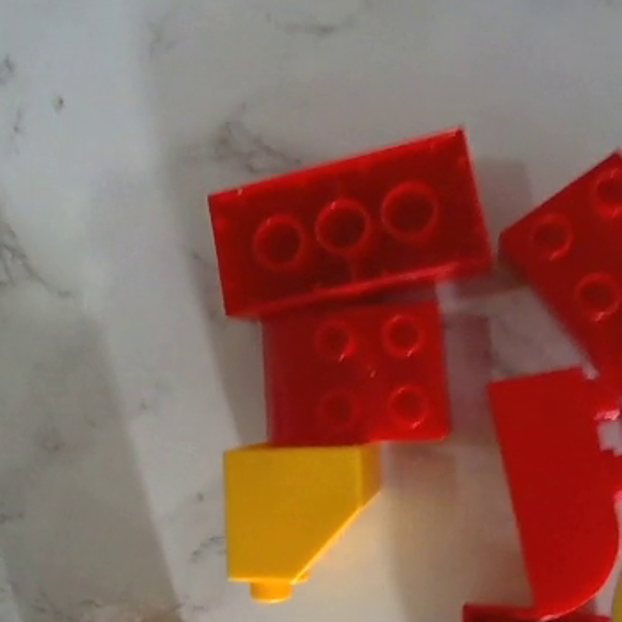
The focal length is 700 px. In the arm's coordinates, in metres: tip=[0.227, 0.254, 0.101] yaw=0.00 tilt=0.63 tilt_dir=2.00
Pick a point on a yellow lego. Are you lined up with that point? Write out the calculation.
Yellow lego: at (291, 497)
Where the gripper would land, going straight down: (394, 509)
Offset right in the image ~ -0.017 m
Offset up in the image ~ 0.006 m
Image right, in the arm's axes = (cos(yaw), sin(yaw)) = (cos(0.00), sin(0.00)) = (1.000, 0.000)
Image up, in the arm's axes = (-sin(yaw), cos(yaw)) = (0.000, 1.000)
Move = offset right * image right + offset up * image up = -0.017 * (1.000, 0.000) + 0.006 * (0.000, 1.000) = (-0.017, 0.006) m
Goal = tip + move = (0.227, 0.254) + (-0.017, 0.006) = (0.210, 0.260) m
Length of the move = sqrt((-0.017)**2 + 0.006**2) = 0.018 m
Lined up (within 0.02 m)? 0.018 < 0.02, so yes
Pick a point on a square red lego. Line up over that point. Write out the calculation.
Square red lego: at (353, 373)
Where the gripper would land, going straight down: (394, 509)
Offset right in the image ~ -0.006 m
Offset up in the image ~ 0.034 m
Image right, in the arm's axes = (cos(yaw), sin(yaw)) = (cos(0.00), sin(0.00)) = (1.000, 0.000)
Image up, in the arm's axes = (-sin(yaw), cos(yaw)) = (0.000, 1.000)
Move = offset right * image right + offset up * image up = -0.006 * (1.000, 0.000) + 0.034 * (0.000, 1.000) = (-0.006, 0.034) m
Goal = tip + move = (0.227, 0.254) + (-0.006, 0.034) = (0.221, 0.288) m
Length of the move = sqrt((-0.006)**2 + 0.034**2) = 0.035 m
Lined up already (within 0.02 m)? 0.035 >= 0.02, so no
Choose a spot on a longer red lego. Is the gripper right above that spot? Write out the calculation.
Longer red lego: at (381, 218)
Where the gripper would land, going straight down: (394, 509)
Offset right in the image ~ 0.002 m
Offset up in the image ~ 0.069 m
Image right, in the arm's axes = (cos(yaw), sin(yaw)) = (cos(0.00), sin(0.00)) = (1.000, 0.000)
Image up, in the arm's axes = (-sin(yaw), cos(yaw)) = (0.000, 1.000)
Move = offset right * image right + offset up * image up = 0.002 * (1.000, 0.000) + 0.069 * (0.000, 1.000) = (0.002, 0.069) m
Goal = tip + move = (0.227, 0.254) + (0.002, 0.069) = (0.229, 0.323) m
Length of the move = sqrt(0.002**2 + 0.069**2) = 0.069 m
Lined up (within 0.02 m)? 0.069 >= 0.02, so no
